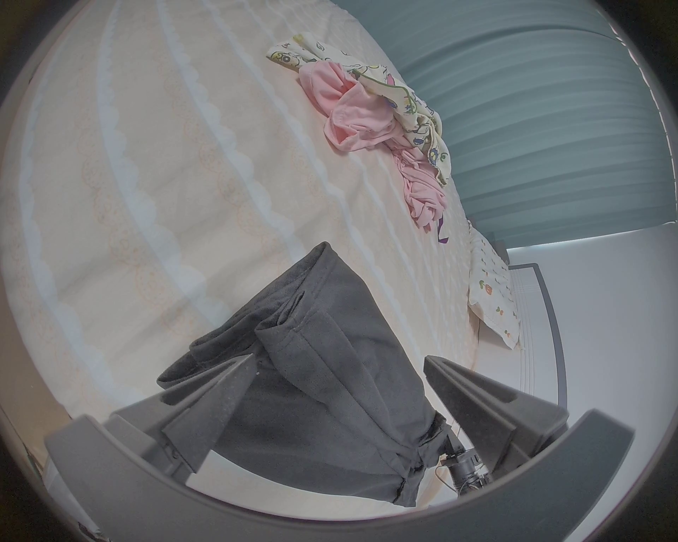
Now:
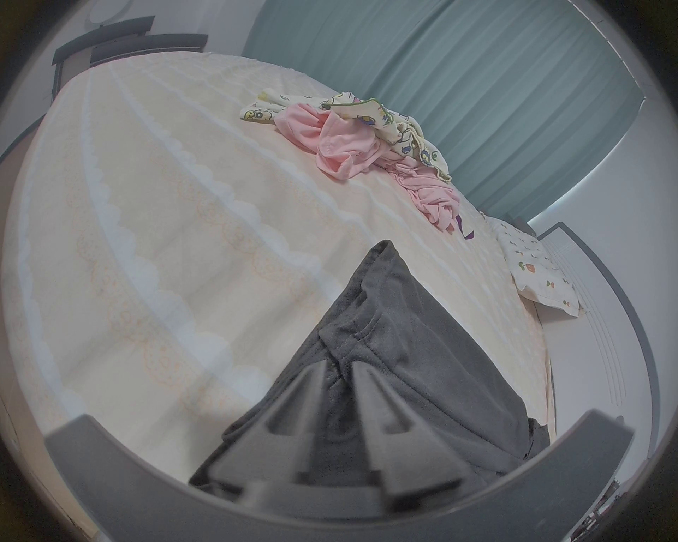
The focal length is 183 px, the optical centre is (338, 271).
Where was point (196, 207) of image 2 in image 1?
[198, 150]
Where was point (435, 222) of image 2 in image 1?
[416, 218]
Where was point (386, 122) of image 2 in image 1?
[407, 111]
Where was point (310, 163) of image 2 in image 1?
[317, 126]
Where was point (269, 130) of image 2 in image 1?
[290, 77]
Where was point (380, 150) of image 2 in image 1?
[392, 133]
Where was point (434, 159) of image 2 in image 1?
[442, 159]
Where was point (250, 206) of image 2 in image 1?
[247, 159]
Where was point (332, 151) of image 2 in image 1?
[343, 120]
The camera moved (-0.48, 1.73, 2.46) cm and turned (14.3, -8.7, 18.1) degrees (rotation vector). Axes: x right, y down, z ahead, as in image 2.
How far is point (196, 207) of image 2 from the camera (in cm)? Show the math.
In image 1: (198, 150)
Lens distortion: too large to triangulate
Depth ≈ 10.2 cm
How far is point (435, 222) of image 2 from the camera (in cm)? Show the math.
In image 1: (416, 218)
Lens distortion: too large to triangulate
Depth ≈ 30.7 cm
